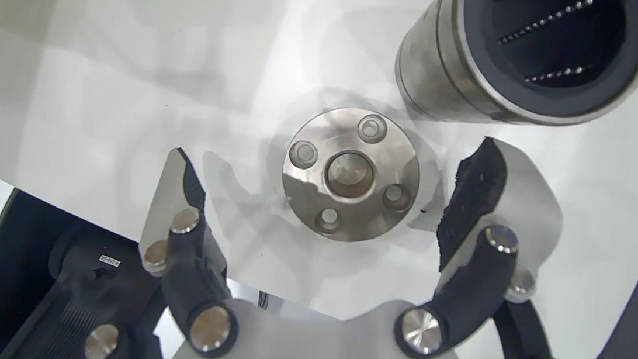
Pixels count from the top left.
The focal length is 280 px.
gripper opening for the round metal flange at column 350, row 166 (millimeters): 56
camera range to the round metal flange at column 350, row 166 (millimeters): 119
